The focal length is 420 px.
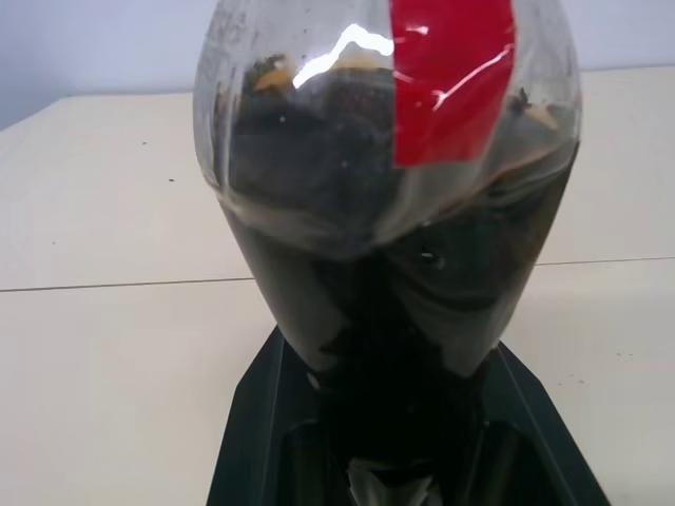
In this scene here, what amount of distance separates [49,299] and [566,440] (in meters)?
0.219

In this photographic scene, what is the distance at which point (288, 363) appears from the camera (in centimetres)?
7.0

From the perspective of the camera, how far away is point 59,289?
0.203m

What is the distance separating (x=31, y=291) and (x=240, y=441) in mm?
199

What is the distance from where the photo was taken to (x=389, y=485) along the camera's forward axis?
6.9cm

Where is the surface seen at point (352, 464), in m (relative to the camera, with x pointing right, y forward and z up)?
(0.002, 0.066, -0.034)

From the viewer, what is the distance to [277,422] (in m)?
0.061

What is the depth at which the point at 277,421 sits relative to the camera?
61 millimetres

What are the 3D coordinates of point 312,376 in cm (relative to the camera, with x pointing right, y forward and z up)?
(-0.4, 6.6, -1.9)

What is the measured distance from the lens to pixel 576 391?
140mm

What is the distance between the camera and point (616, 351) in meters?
0.152

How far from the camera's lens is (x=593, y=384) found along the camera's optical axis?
0.465ft

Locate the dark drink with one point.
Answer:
(402, 317)
